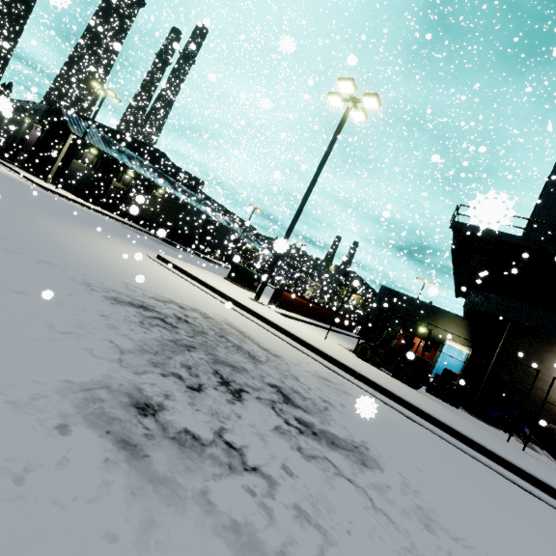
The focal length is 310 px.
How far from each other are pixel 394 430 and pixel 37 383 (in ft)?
17.3

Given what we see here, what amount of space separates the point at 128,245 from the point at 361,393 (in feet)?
38.0

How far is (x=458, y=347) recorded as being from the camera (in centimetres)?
2194

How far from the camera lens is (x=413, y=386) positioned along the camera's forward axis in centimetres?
1110

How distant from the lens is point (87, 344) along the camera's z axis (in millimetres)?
3257

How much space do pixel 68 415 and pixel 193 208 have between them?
3065cm

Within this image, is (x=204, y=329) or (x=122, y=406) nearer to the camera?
(x=122, y=406)

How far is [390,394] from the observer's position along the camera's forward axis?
756 centimetres

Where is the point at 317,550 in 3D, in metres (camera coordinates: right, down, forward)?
(0.25, 1.76, 2.06)

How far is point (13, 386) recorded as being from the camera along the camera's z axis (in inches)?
85.4

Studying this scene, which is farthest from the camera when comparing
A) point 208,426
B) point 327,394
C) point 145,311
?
point 327,394

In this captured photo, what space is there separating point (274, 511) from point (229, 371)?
7.69 feet

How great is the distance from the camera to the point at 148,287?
24.0 ft

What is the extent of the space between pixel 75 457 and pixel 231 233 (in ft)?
116

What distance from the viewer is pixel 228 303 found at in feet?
15.7

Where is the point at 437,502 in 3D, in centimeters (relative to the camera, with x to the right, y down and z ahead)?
(179, 252, 357)

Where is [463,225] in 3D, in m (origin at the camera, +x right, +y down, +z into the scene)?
(9.16, -2.61, 15.15)

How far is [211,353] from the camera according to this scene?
4833 millimetres

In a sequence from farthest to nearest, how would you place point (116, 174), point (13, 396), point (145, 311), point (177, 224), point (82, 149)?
point (116, 174), point (82, 149), point (177, 224), point (145, 311), point (13, 396)

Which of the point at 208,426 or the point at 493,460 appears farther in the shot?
the point at 493,460

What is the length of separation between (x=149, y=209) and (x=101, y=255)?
27.5 metres

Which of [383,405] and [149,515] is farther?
[383,405]

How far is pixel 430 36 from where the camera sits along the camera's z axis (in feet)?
20.6
